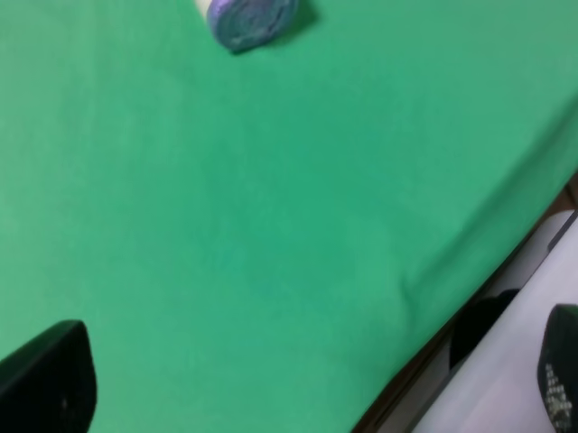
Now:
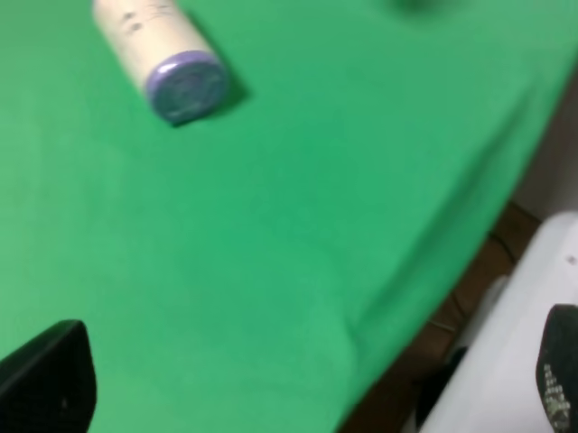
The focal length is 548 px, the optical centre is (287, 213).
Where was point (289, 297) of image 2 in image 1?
[344, 252]
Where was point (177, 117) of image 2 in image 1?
[239, 44]
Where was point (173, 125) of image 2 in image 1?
[234, 53]
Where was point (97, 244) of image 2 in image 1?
[153, 179]
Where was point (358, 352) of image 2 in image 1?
[410, 315]
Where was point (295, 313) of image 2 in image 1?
[350, 269]
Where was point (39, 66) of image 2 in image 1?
out of view
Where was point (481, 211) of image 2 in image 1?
[559, 171]
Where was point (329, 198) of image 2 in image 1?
[395, 148]
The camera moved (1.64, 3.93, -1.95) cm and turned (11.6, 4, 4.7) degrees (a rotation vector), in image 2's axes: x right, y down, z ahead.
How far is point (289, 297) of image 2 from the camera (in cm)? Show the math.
Same point in image 1: (344, 252)
Lens distortion: small
Corrected for the turn = (344, 252) rotated by (-11.6, -4, -4.7) degrees = (315, 363)
Parallax in y = 363 - 297 = 66 px
Pixels from centre = 363 - 213 = 150 px
Depth = (focal length * move down - pixels from centre * move ahead) / parallax = (548 * 3.93 - 150 * (-1.95)) / 66 = (2153.64 - (-292.5)) / 66 = 2446.14 / 66 = 37.1 cm
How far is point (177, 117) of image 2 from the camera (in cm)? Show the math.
Same point in image 1: (239, 44)
Lens distortion: small
Corrected for the turn = (239, 44) rotated by (-11.6, -4, -4.7) degrees = (194, 165)
Parallax in y = 165 - 117 = 48 px
Pixels from centre = 165 - 213 = -48 px
Depth = (focal length * move down - pixels from centre * move ahead) / parallax = (548 * 3.93 - (-48) * (-1.95)) / 48 = (2153.64 - 93.6) / 48 = 2060.04 / 48 = 42.9 cm
